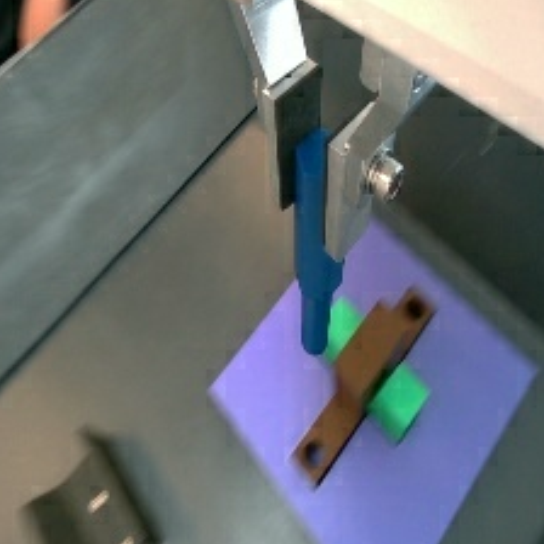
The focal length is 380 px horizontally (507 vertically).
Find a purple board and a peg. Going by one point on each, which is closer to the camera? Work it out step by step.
Purple board: pixel (467, 382), depth ≈ 36.6 cm
Peg: pixel (312, 263), depth ≈ 15.5 cm
Compare the depths: 15.5 < 36.6
Closer to the camera: peg
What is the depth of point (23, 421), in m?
0.462
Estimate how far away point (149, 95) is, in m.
0.521
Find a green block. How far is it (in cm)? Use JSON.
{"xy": [404, 406], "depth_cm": 31.3}
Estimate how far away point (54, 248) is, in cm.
49.0
